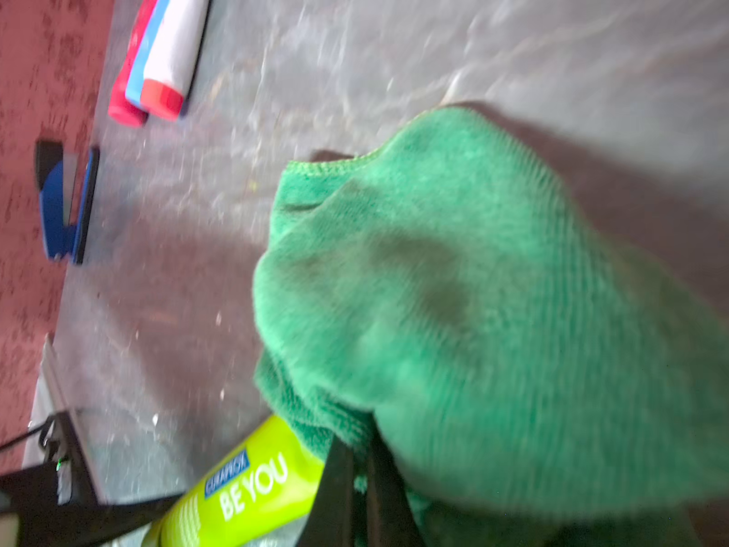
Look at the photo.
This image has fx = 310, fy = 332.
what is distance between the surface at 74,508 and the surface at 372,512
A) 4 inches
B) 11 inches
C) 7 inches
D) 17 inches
C)

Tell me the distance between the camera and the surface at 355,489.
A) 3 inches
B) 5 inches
A)

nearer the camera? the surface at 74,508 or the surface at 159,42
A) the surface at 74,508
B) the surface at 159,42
A)

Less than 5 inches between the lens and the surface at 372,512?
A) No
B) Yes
B)

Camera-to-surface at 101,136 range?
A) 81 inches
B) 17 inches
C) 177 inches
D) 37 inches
B)

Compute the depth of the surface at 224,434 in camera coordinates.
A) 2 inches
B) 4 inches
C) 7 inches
C)

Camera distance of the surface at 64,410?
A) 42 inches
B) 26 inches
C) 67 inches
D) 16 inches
D)

